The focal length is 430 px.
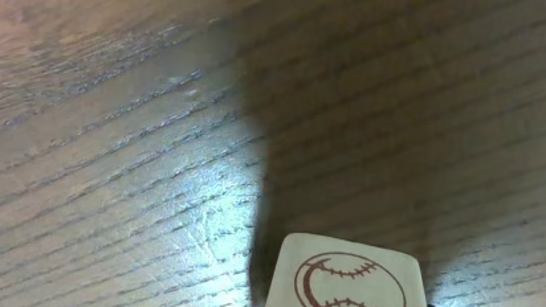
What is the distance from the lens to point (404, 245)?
8.8 centimetres

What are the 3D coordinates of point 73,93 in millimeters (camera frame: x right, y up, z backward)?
(-37, 11, -88)

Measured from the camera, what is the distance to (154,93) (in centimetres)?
8.5

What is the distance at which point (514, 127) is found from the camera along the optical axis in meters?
0.07

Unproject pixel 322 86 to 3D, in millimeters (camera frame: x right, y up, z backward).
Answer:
(9, 12, -78)

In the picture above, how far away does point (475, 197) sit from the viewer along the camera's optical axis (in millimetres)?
80

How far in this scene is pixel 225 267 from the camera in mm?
98

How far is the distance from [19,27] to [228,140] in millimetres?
42

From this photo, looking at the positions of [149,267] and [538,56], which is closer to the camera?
[538,56]

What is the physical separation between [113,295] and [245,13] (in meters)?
0.07

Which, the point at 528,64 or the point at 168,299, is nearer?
the point at 528,64

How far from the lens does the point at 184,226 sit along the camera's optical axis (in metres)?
0.10

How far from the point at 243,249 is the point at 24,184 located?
4.9 cm

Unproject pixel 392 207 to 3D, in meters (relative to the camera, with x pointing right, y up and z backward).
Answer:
(0.024, -0.011, -0.085)

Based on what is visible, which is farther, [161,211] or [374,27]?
[161,211]

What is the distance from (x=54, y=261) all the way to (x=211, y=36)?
6.8 centimetres

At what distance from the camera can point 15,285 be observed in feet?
0.37

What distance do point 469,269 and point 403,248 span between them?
1.5cm

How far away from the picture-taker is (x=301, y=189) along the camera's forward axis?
0.285 feet

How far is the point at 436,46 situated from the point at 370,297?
4.6 cm

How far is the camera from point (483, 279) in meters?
0.09
